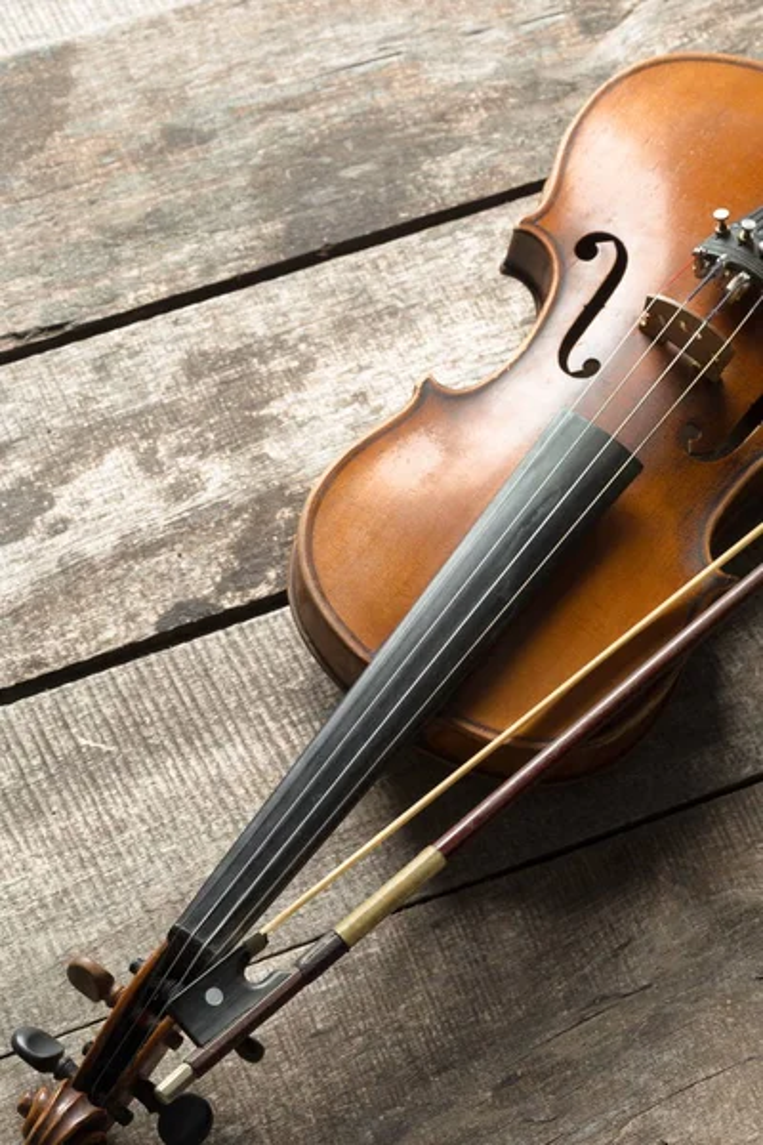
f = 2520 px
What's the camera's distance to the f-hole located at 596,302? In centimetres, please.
107.0cm

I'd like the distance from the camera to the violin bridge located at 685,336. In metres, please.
1.046m

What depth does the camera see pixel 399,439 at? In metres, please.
1.034m

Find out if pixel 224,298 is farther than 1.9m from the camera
nope

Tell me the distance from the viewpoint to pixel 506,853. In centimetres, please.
108.3cm

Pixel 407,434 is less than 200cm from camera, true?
yep

